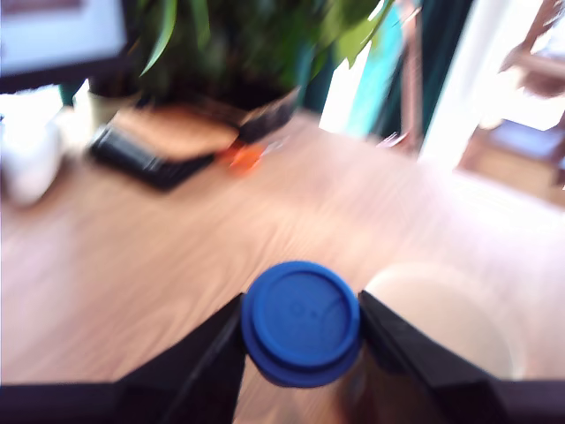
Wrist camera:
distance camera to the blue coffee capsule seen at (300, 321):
10.6 cm
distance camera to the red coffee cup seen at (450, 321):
24.5 cm
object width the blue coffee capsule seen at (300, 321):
3.1 cm
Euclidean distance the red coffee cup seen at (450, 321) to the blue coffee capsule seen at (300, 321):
17.4 cm
